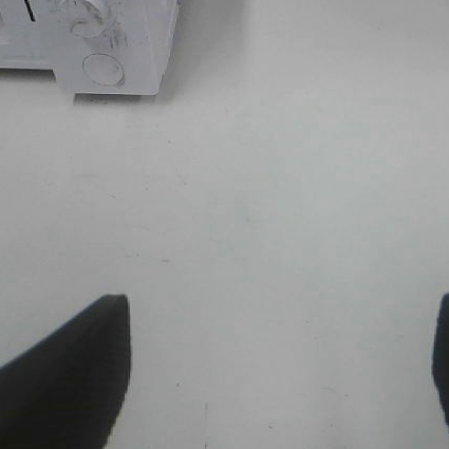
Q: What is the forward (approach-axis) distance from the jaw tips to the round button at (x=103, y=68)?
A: Still 396 millimeters.
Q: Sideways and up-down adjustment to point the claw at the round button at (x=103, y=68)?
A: I'd say 158 millimeters left and 8 millimeters up.
